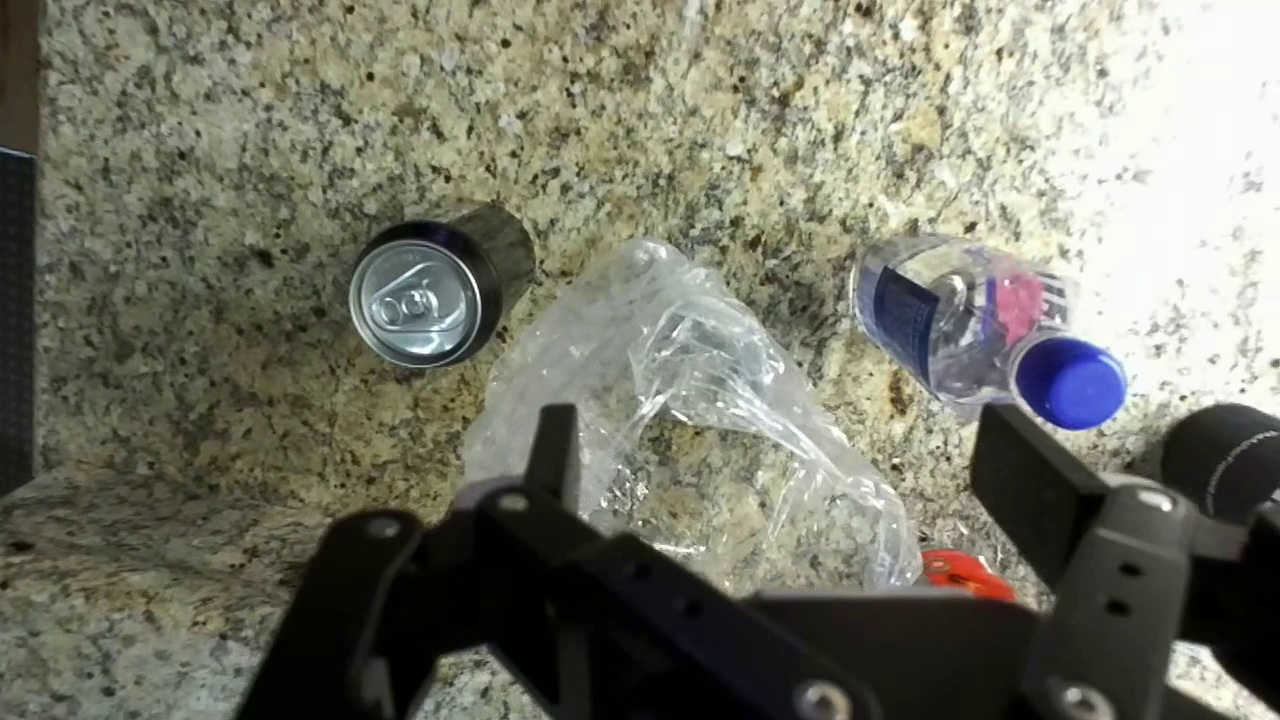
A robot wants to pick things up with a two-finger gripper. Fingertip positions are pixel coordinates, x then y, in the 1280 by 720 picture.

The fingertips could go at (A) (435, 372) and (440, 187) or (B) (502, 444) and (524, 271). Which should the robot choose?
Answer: A

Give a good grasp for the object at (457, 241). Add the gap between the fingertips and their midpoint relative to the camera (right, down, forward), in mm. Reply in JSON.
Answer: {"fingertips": [[380, 204], [499, 361]], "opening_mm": 86, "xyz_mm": [-91, -34, 330]}

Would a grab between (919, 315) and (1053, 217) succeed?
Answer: No

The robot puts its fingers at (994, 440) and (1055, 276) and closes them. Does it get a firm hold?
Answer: Yes

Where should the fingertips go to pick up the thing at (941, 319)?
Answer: [[973, 400], [1110, 317]]

